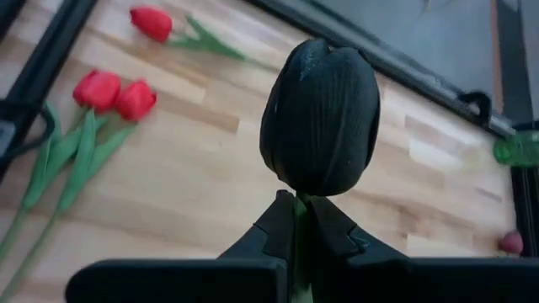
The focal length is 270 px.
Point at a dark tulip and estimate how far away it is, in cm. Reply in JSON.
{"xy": [318, 129], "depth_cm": 7.9}
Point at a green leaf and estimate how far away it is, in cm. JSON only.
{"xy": [76, 182], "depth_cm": 27.1}
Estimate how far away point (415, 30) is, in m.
2.120
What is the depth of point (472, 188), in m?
0.548
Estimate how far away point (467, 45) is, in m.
2.404
